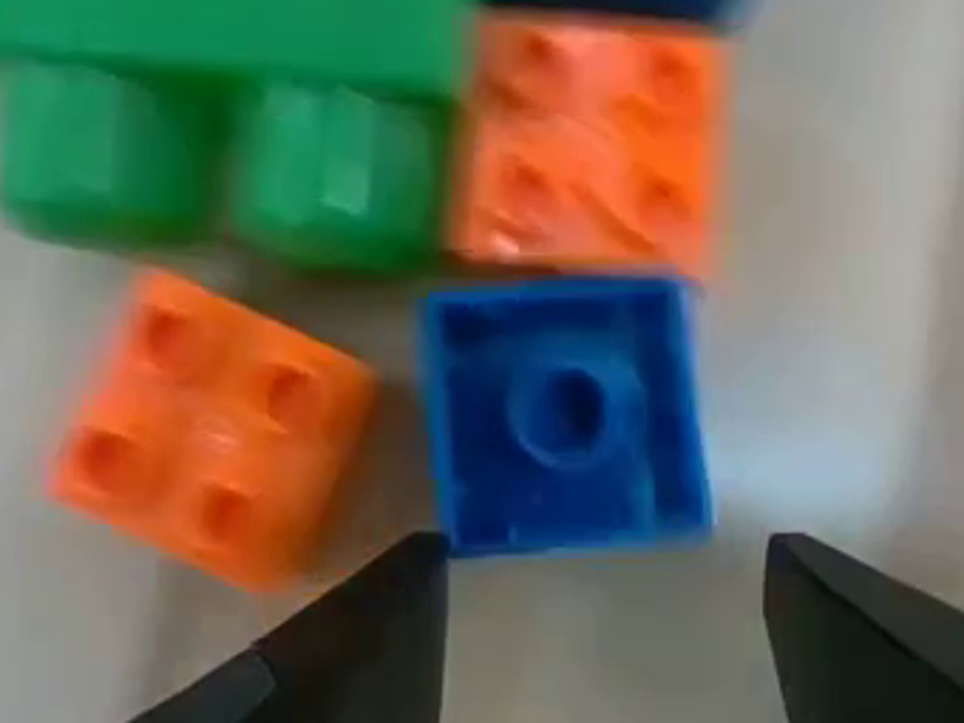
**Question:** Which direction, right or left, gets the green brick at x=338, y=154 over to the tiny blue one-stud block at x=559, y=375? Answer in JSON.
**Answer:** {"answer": "right"}

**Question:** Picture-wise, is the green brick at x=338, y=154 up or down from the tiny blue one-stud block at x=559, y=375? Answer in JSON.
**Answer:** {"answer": "up"}

